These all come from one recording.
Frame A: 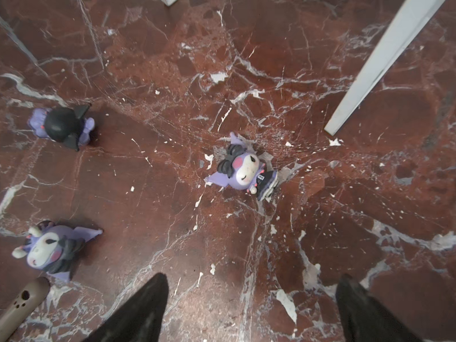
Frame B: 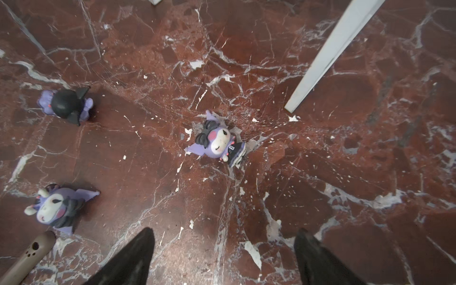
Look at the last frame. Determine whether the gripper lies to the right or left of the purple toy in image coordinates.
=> right
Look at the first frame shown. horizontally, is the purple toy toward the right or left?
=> left
